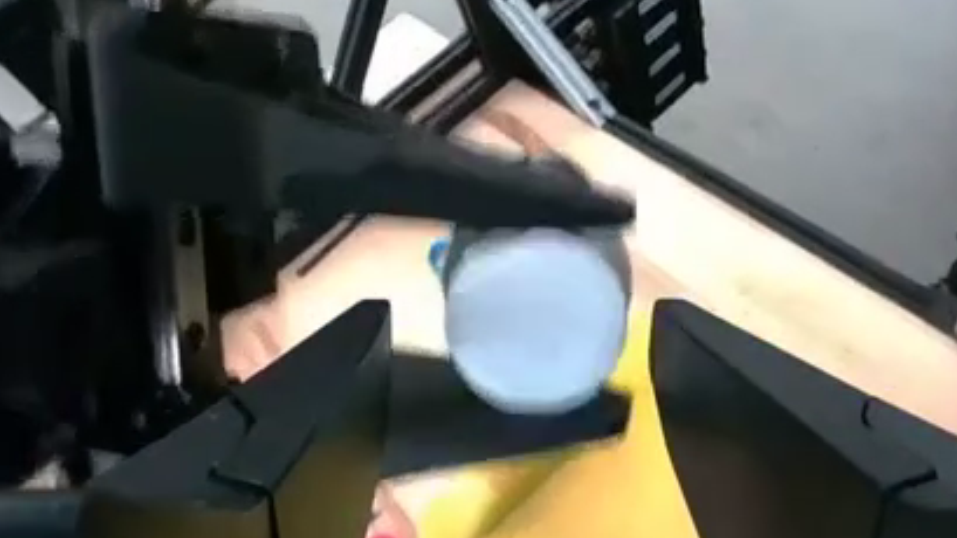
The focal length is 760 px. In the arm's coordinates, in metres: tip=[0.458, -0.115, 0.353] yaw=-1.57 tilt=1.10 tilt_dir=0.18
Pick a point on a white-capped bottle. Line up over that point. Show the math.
White-capped bottle: at (534, 314)
Where the gripper would land: (528, 335)
Error right in the image: about 0.002 m
Error up in the image: about 0.002 m
Image right, in the arm's axes = (cos(yaw), sin(yaw)) = (cos(-1.57), sin(-1.57)) = (0.001, -1.000)
Image up, in the arm's axes = (-sin(yaw), cos(yaw)) = (1.000, 0.001)
Move = error right * image right + error up * image up = 0.002 * (0.001, -1.000) + 0.002 * (1.000, 0.001) = (0.002, -0.002) m
New position = tip + move = (0.458, -0.115) + (0.002, -0.002) = (0.460, -0.117) m
Distance to move = sqrt(0.002^2 + (-0.002)^2) = 0.003 m
Lined up already (within 0.02 m)? 0.003 < 0.02, so yes
